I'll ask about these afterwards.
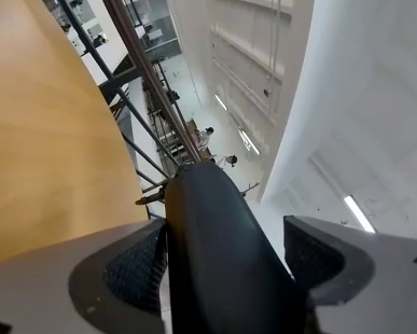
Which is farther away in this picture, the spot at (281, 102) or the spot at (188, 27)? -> the spot at (188, 27)
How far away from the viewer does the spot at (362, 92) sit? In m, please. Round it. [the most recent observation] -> 1.7m
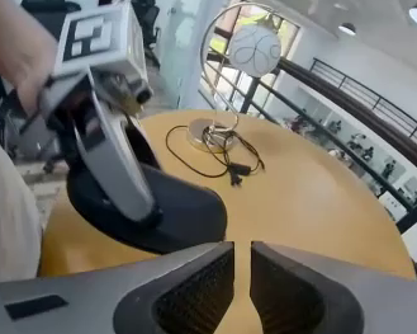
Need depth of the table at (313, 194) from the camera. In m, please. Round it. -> 0.5m
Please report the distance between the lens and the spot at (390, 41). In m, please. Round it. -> 2.9m
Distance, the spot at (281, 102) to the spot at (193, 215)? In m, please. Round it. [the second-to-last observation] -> 2.0m
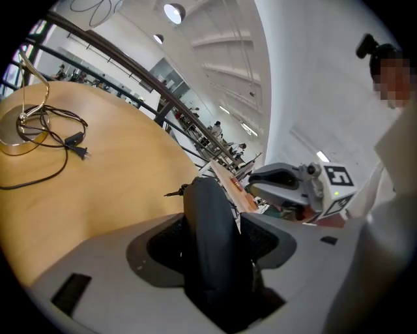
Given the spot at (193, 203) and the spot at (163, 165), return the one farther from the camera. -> the spot at (163, 165)
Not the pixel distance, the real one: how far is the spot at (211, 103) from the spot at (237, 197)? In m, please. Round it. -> 6.3m
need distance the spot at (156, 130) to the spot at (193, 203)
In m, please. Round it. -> 0.7m
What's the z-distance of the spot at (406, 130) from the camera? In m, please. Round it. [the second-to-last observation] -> 3.5m
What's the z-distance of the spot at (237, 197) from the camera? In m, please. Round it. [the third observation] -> 1.1m
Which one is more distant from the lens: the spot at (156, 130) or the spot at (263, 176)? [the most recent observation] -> the spot at (156, 130)
